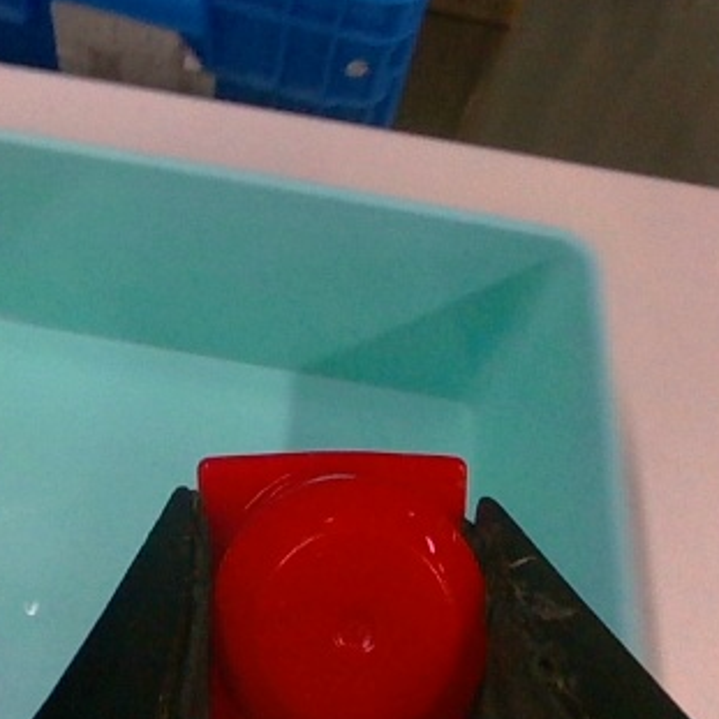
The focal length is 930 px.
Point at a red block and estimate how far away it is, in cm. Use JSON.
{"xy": [343, 618], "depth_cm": 8.3}
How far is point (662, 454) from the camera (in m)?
0.371
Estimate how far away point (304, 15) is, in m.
0.469
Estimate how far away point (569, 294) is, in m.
0.291
